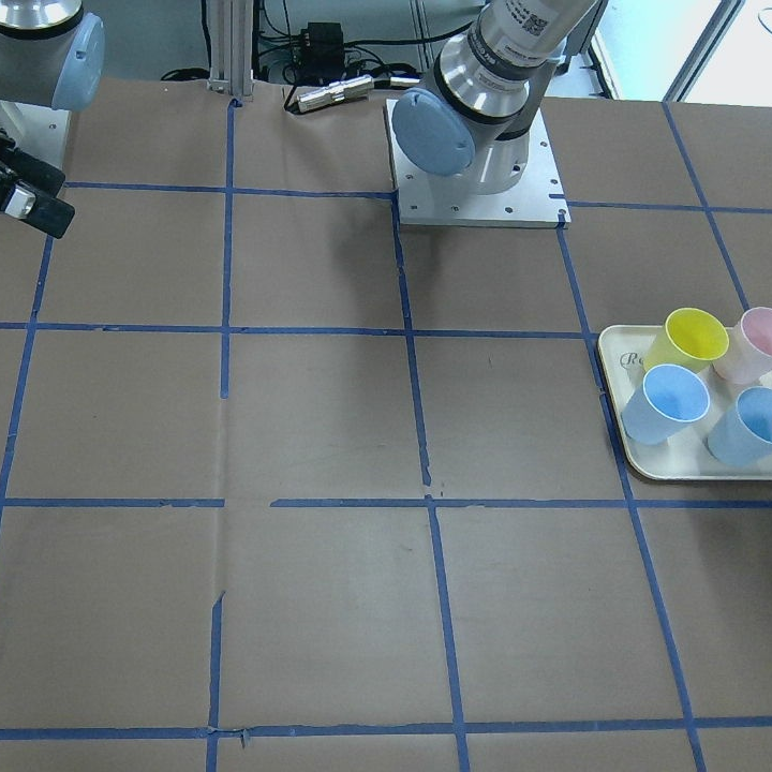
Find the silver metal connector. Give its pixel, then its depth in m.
(339, 90), 1.184 m
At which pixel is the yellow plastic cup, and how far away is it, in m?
(691, 338), 0.944 m
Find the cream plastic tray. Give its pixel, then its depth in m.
(695, 394), 0.868 m
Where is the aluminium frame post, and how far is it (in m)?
(232, 72), 1.160 m
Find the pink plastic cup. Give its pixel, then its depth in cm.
(745, 359), 91.1 cm
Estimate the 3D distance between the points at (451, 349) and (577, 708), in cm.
44.0
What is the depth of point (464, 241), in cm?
106.1
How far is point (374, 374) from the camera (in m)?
0.95
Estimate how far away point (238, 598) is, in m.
0.80
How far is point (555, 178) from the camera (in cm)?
111.9
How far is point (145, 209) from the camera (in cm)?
106.0
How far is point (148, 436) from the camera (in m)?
0.90
